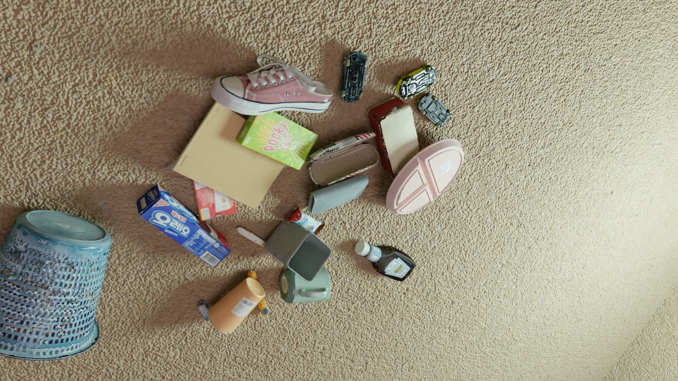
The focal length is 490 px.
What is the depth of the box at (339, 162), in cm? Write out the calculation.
Edges: (308, 172), (376, 148)
True span ≈ 15.4 cm
Span in the image = sqrt((376 - 308)^2 + (172 - 148)^2) = 72 px
Distance from the camera = focal length * true span / span in the image = 490 * 15.4 / 72 = 104.8 cm
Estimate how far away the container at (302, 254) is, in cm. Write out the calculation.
Edges: (273, 231), (323, 266)
True span ≈ 13.5 cm
Span in the image = sqrt((323 - 273)^2 + (266 - 231)^2) = 61 px
Distance from the camera = focal length * true span / span in the image = 490 * 13.5 / 61 = 108.4 cm
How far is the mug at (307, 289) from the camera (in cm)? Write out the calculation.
Edges: (279, 285), (331, 285)
True span ≈ 12.5 cm
Span in the image = 331 - 279 = 52 px
Distance from the camera = focal length * true span / span in the image = 490 * 12.5 / 52 = 117.8 cm
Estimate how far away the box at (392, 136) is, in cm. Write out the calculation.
Edges: (376, 104), (396, 175)
True span ≈ 16.2 cm
Span in the image = sqrt((396 - 376)^2 + (175 - 104)^2) = 74 px
Distance from the camera = focal length * true span / span in the image = 490 * 16.2 / 74 = 107.3 cm
